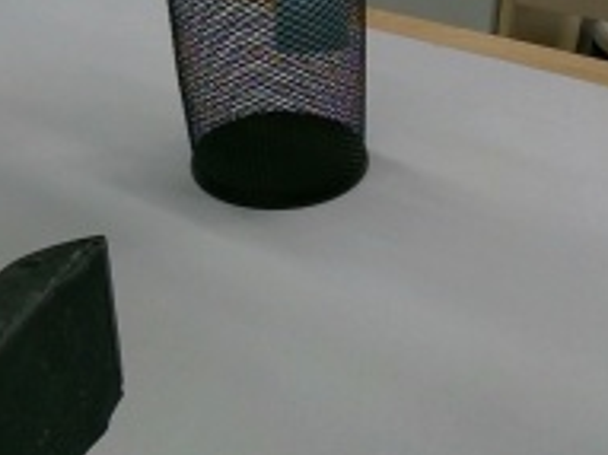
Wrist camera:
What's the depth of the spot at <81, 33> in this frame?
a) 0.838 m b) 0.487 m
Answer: b
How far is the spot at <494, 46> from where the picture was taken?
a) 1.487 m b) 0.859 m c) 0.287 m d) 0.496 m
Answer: d
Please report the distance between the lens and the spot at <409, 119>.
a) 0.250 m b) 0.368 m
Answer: b
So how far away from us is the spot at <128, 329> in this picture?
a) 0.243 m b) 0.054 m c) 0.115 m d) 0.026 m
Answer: a
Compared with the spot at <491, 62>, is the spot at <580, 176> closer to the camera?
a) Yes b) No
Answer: a
